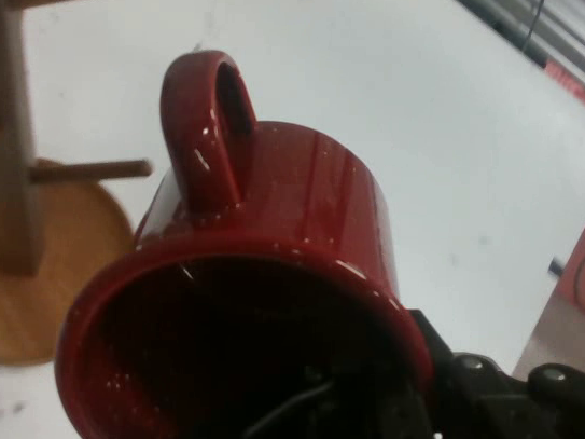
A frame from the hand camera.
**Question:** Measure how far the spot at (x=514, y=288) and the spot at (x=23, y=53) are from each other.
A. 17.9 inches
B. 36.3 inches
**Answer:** A

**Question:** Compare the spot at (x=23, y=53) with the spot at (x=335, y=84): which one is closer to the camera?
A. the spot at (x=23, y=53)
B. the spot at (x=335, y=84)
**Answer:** A

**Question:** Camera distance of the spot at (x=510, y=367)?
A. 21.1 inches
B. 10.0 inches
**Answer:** A

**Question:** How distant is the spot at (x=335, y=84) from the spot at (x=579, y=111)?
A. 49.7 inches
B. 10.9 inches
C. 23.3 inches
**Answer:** B

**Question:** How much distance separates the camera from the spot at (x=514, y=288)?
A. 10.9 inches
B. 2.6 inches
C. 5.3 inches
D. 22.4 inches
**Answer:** D

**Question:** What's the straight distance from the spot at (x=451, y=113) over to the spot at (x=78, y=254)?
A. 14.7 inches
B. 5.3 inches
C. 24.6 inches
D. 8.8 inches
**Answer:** A

